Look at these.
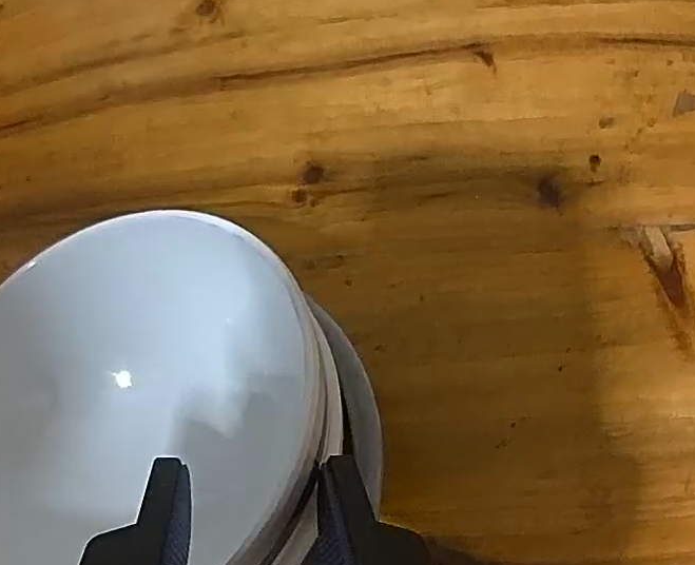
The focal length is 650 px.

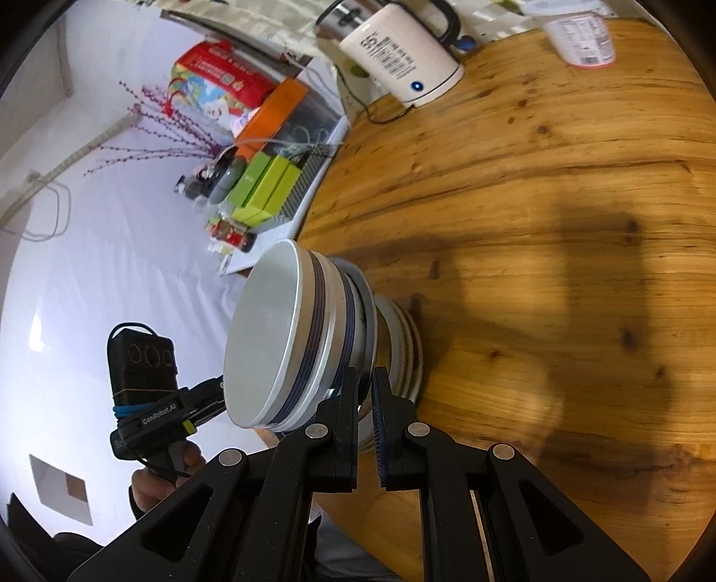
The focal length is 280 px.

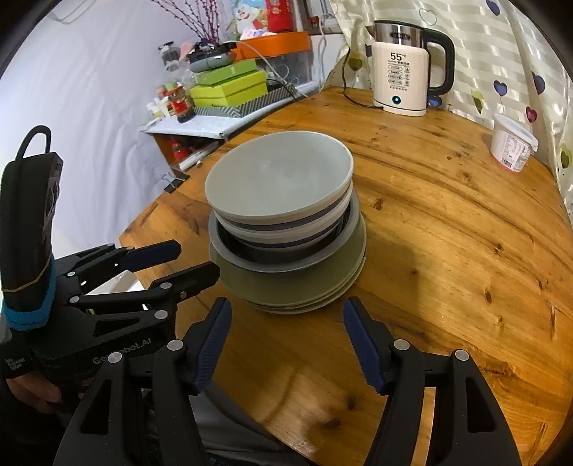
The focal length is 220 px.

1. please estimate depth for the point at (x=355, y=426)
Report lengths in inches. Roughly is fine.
5
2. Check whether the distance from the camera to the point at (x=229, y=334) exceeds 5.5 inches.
Yep
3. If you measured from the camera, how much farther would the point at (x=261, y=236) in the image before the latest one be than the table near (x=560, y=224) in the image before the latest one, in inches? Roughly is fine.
24
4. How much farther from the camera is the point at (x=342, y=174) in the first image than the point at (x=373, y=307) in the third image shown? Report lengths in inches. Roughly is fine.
3
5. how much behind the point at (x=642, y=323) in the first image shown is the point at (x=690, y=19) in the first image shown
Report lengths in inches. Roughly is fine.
2
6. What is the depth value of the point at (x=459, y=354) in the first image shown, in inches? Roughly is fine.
8
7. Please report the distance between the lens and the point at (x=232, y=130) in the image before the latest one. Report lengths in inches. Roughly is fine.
24
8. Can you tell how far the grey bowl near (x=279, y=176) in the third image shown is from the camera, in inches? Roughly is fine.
7
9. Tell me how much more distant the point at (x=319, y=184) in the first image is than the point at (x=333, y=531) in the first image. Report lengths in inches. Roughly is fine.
6
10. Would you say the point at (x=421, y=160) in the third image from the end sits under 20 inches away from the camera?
Yep
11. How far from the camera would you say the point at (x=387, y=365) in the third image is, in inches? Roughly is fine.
3
